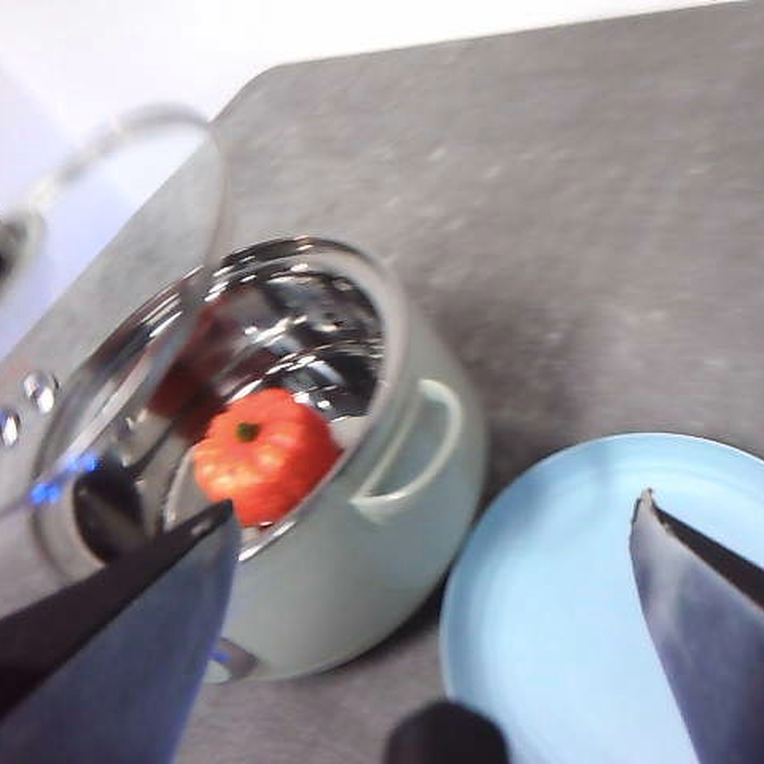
Say which of the plate near (551,621) and the orange pumpkin near (265,451) is closer to the gripper's fingertips. The plate.
